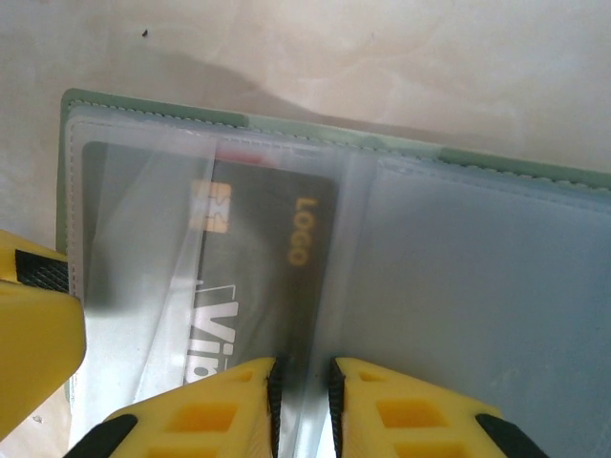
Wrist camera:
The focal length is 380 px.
How far is the card holder at pixel [476, 287] located from point [35, 163]?
(A) 13.3 cm (B) 7.6 cm
A

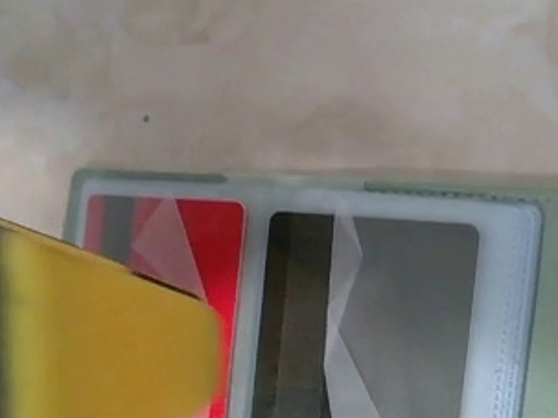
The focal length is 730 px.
How far is point [245, 63] located from point [232, 168]?
(A) 1.5 cm (B) 2.9 cm (C) 10.9 cm (D) 5.6 cm
B

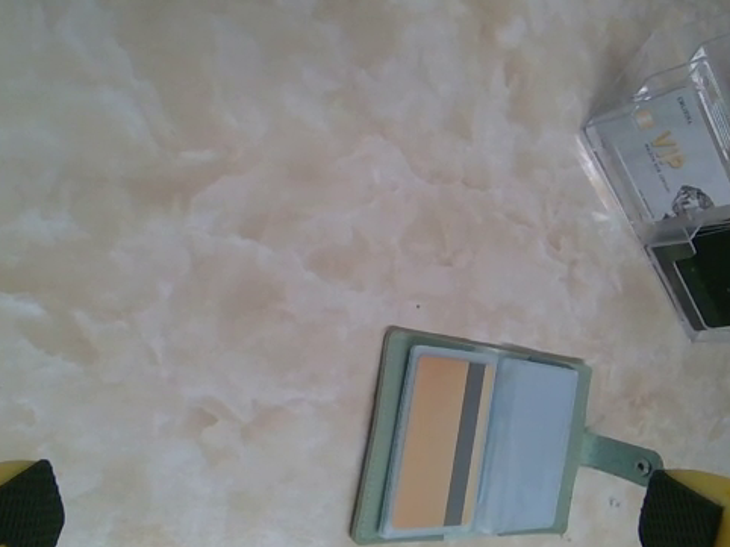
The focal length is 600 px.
How far is the tan card at pixel [435, 437] located from the open card holder at pixel [538, 440]?
(A) 3.0 cm (B) 1.8 cm (C) 7.9 cm (D) 4.9 cm
C

